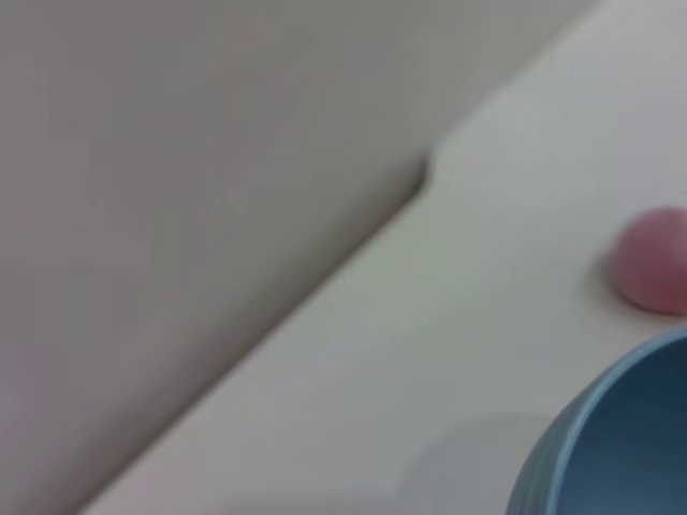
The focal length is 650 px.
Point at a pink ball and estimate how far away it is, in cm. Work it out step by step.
Location: (649, 263)
Endpoints: (645, 212), (645, 310)
Size in the image = 310 − 212 = 98 px
Real size ≈ 5.6 cm
Distance = focal length × real size ÷ size in the image = 650 × 5.6 ÷ 98 = 37.1 cm
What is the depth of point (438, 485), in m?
0.332
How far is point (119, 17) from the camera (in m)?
0.271
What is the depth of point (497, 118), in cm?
51.2
